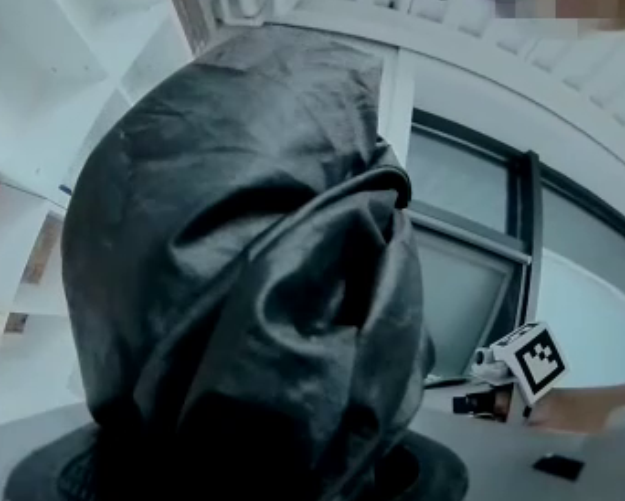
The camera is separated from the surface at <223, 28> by 137 cm.
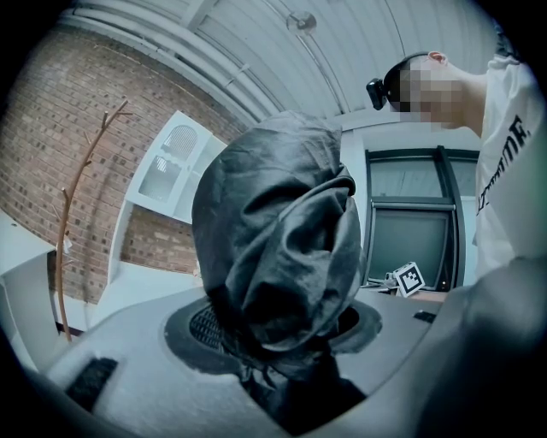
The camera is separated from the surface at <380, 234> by 106 cm.
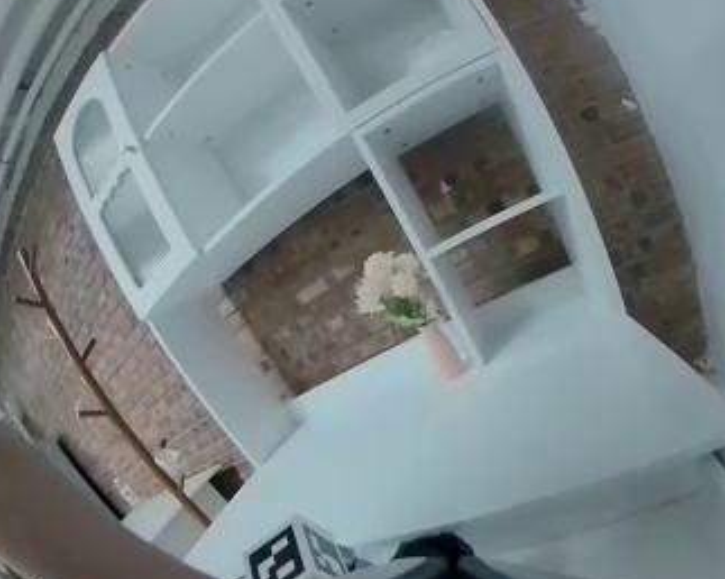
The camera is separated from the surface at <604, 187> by 73 cm.
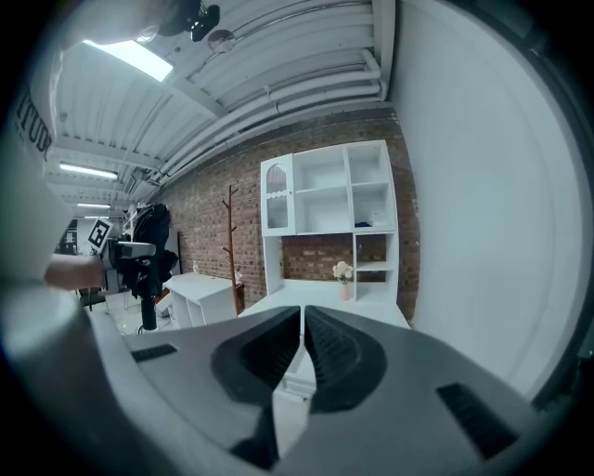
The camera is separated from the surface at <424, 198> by 89 cm.
